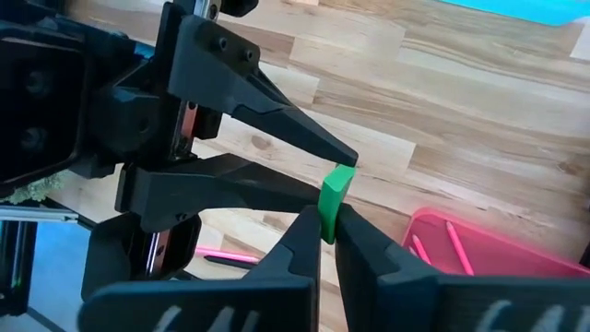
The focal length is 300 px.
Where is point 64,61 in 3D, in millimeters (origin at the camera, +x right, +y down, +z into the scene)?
(-86, -38, 108)

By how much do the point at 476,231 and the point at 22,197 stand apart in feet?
2.18

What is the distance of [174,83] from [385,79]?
307mm

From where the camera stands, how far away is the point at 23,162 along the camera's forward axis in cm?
10.6

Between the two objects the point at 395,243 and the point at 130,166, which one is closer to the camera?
the point at 395,243

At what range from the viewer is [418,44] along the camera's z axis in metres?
0.36

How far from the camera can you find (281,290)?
3.5 cm

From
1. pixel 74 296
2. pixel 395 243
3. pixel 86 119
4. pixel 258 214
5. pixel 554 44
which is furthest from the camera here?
pixel 74 296

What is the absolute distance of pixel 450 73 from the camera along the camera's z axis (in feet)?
1.14

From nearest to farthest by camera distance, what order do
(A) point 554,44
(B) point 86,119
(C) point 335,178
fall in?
(C) point 335,178 → (B) point 86,119 → (A) point 554,44

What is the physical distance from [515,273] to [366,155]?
21.8 centimetres

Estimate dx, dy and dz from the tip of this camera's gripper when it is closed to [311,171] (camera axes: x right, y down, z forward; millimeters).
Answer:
(3, -11, 305)

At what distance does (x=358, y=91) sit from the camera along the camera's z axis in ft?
1.26

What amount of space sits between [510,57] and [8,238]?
0.95m

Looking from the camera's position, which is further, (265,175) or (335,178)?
(265,175)

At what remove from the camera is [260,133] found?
43.4 cm

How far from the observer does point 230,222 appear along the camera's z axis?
1.525 feet

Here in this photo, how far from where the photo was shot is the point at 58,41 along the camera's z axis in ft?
0.35

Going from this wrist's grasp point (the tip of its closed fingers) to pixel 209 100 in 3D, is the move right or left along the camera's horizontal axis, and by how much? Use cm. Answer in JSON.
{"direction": "left", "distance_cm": 4.9}

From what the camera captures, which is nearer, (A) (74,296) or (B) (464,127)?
(B) (464,127)

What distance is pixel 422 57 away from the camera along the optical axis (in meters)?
0.36

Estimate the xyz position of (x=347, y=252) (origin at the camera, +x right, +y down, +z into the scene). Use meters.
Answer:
(0.012, 0.023, 0.079)

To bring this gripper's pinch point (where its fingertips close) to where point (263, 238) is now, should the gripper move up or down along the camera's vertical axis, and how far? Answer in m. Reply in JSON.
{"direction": "down", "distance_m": 0.089}

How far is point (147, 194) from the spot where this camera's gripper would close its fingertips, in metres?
0.08

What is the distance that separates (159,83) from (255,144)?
1.019 ft

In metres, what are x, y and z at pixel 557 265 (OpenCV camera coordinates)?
(0.281, 0.108, 0.326)
